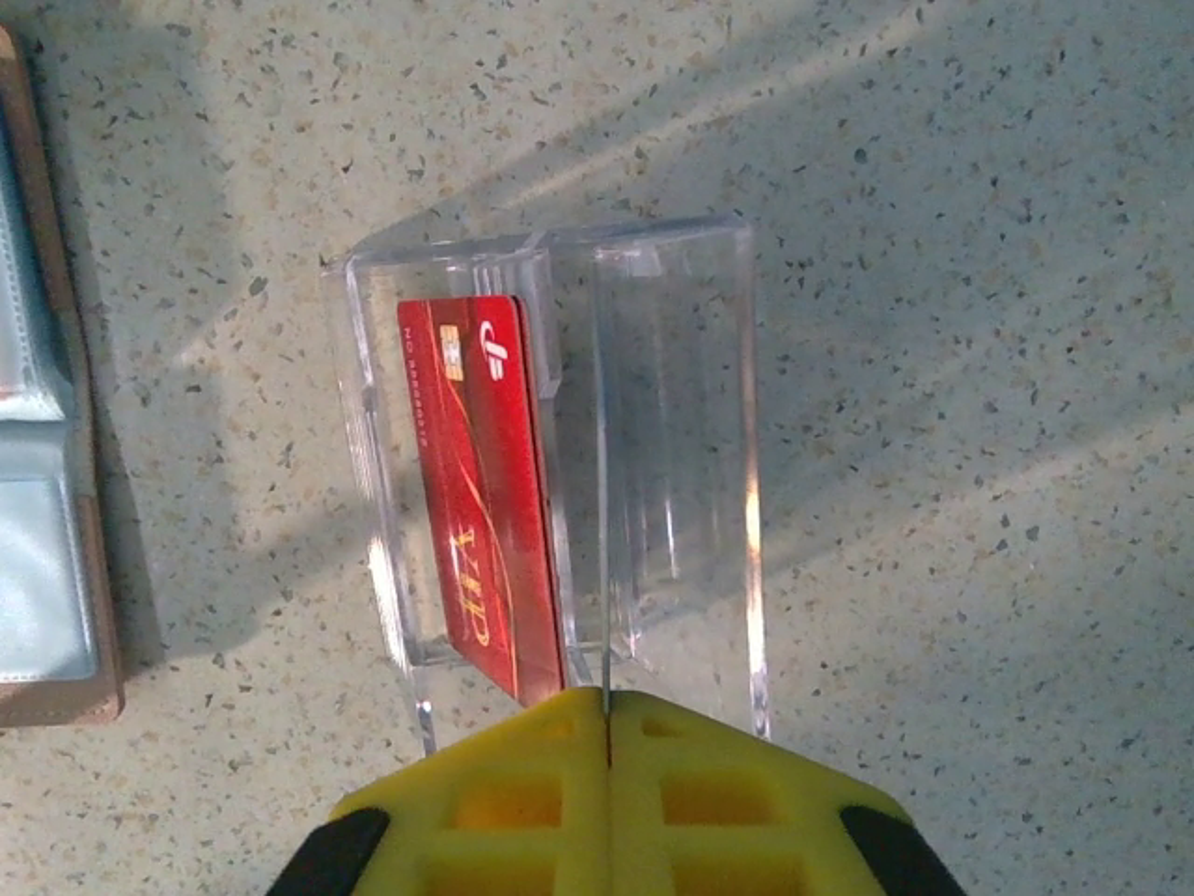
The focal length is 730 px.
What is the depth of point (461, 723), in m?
0.199
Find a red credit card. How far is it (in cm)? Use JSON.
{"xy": [487, 486], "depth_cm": 14.4}
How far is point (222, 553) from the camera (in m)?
0.183
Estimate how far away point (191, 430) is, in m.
0.175
